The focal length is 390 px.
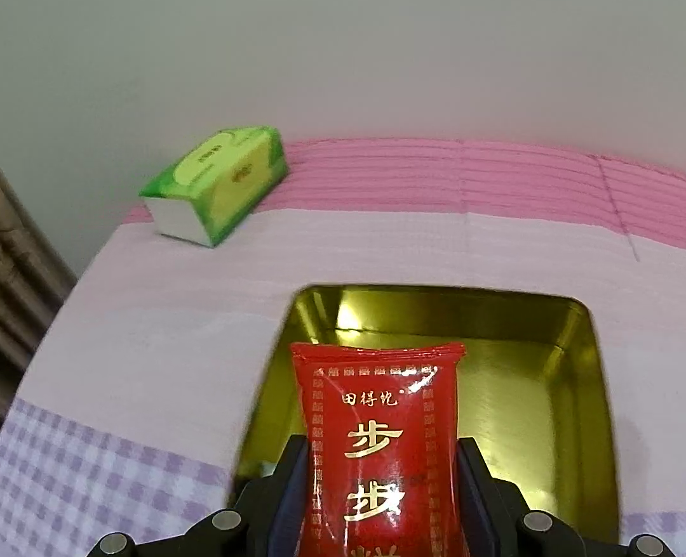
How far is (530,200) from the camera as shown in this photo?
1.025 feet

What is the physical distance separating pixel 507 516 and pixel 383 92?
43.0 cm

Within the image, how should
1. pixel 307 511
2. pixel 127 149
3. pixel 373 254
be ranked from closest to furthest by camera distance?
pixel 307 511 < pixel 373 254 < pixel 127 149

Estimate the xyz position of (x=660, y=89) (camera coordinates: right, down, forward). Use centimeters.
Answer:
(32.7, -22.8, 28.2)

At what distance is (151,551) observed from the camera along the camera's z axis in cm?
6.3

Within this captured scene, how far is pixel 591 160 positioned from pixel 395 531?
41.6 centimetres

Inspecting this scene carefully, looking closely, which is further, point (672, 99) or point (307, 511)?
point (672, 99)

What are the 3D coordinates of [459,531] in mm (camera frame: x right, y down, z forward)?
(29, 63, 81)

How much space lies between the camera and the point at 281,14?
1.175 feet

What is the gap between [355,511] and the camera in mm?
88

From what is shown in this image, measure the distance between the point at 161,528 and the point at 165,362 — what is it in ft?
0.398

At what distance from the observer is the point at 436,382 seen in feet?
0.356

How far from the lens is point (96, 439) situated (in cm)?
22.7

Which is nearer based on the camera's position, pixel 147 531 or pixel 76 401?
pixel 147 531

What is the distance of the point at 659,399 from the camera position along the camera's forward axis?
0.553 feet

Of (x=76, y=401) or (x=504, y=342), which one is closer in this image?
(x=504, y=342)

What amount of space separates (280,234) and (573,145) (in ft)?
1.094

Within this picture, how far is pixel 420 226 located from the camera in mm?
310

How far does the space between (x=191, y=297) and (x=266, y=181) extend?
5.99 inches

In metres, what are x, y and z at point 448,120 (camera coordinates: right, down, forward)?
(0.114, -0.182, 0.407)

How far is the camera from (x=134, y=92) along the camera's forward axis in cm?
45.9

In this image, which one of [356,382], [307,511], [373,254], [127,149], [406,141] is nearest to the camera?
[307,511]

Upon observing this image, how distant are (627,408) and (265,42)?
481 mm
